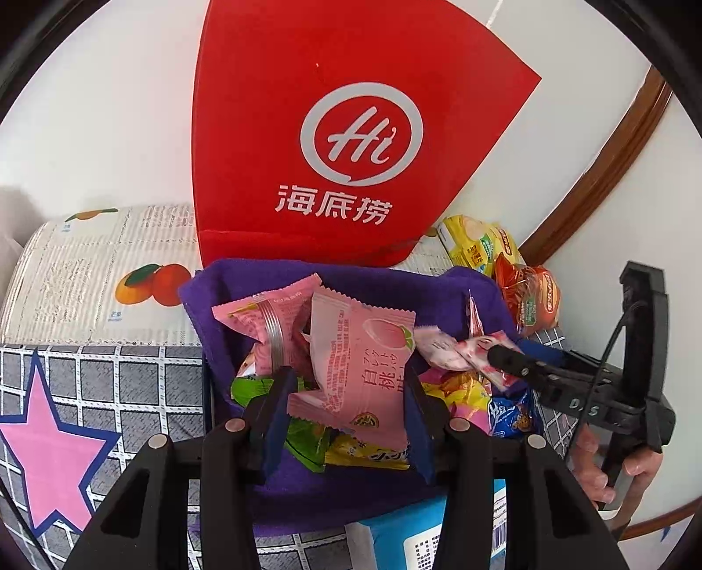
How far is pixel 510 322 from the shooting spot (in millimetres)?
299

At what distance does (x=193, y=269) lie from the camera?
0.772 feet

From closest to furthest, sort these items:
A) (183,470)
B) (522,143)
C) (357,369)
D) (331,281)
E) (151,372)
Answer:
(183,470)
(357,369)
(151,372)
(331,281)
(522,143)

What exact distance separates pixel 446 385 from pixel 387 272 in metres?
0.123

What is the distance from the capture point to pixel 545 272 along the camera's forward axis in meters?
0.369

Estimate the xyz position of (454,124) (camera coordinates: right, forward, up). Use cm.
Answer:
(7.5, 16.2, 11.8)

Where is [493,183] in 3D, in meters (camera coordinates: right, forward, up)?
(0.243, 0.395, 0.177)

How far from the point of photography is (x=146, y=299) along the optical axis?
0.647 feet

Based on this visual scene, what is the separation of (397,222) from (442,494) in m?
0.232

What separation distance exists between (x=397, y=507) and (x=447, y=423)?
0.122m

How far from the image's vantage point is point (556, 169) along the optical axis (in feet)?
1.259

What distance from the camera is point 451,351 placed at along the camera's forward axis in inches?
9.39

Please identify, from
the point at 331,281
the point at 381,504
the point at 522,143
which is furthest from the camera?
the point at 522,143

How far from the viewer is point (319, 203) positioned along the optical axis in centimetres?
21.0

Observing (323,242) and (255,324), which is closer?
(255,324)

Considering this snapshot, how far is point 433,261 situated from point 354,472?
0.294 m

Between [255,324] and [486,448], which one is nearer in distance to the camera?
[486,448]

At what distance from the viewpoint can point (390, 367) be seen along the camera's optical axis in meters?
0.111

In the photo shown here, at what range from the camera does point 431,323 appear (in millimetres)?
293

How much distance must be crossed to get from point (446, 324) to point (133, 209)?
407mm

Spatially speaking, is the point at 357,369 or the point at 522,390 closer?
the point at 357,369

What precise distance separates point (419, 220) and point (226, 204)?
0.173 meters

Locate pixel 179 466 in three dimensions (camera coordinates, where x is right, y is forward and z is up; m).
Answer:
(-0.053, 0.056, -0.054)
